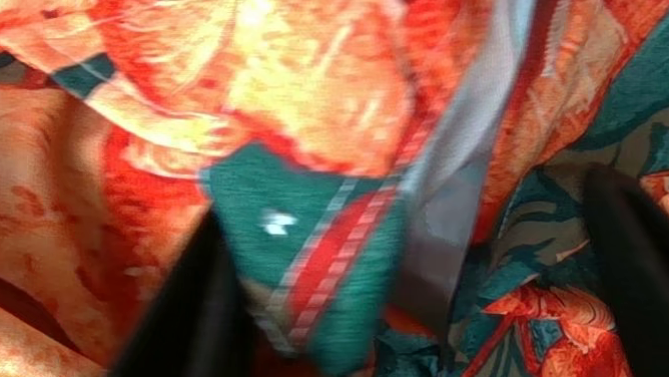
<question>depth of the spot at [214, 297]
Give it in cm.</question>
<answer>9.5 cm.</answer>
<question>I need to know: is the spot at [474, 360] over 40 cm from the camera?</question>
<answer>No.</answer>
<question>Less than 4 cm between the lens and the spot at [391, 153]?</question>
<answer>No.</answer>
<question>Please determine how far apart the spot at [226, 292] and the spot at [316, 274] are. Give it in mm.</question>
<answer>14 mm.</answer>
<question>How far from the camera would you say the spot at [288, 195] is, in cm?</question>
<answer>8.8 cm.</answer>
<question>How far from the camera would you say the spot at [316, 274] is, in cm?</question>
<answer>9.4 cm.</answer>
